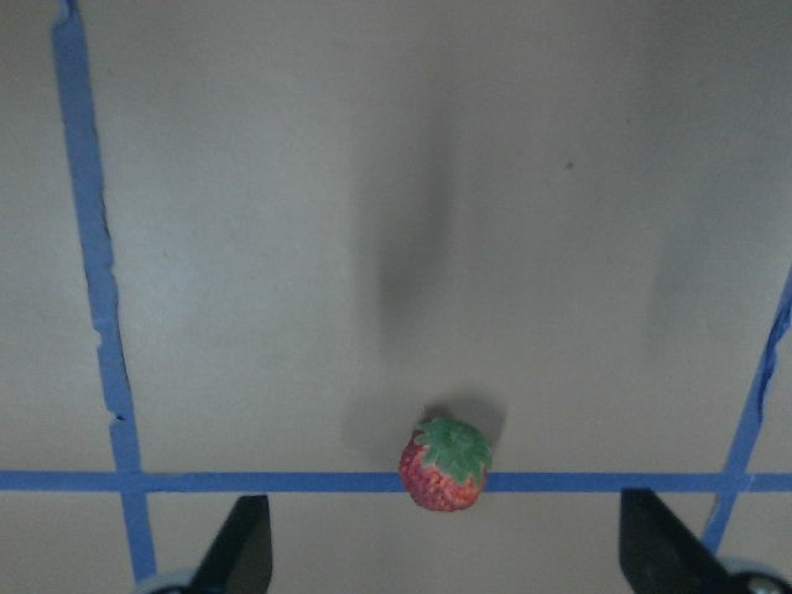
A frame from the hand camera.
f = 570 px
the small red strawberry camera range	20.1 centimeters
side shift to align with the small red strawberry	0.5 centimeters to the right
